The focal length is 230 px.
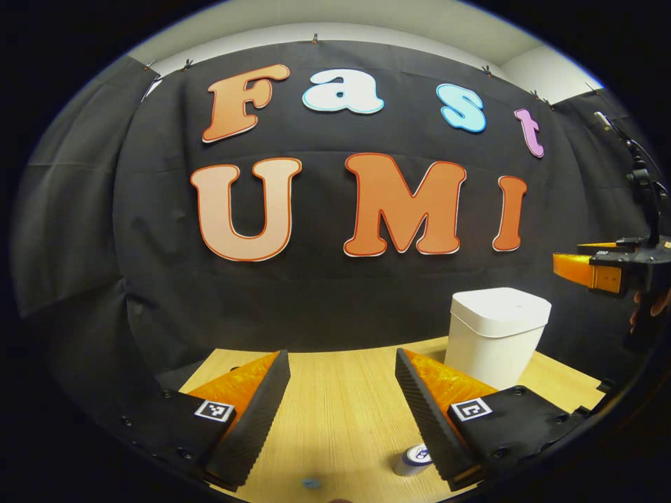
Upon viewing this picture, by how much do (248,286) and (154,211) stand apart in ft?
1.215

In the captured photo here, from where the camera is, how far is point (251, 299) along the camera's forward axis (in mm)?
545

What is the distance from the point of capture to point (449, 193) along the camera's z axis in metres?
0.532

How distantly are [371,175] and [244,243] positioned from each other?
36.3 centimetres

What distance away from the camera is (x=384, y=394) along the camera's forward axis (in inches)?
15.23

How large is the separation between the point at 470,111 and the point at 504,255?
54.0 cm

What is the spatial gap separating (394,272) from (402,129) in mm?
439

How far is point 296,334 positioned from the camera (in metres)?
0.573

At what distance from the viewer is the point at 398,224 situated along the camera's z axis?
53.8 centimetres

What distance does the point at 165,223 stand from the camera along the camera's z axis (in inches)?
19.14

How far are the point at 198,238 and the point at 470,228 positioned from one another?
0.749m

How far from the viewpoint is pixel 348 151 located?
49.5 cm

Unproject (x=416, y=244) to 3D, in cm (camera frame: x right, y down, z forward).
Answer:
(20.9, -2.2, 55.2)

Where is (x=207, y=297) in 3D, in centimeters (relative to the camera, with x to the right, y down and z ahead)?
(-35.4, 14.2, 53.1)

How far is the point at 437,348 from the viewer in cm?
57.0

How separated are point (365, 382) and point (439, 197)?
22.07 inches

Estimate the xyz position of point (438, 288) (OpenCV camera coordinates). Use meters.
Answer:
(0.297, 0.119, 0.589)

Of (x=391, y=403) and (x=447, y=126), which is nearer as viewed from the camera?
(x=391, y=403)

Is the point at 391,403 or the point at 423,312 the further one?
the point at 423,312

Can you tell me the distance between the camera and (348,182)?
51.2 centimetres

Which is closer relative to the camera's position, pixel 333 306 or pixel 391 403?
pixel 391 403
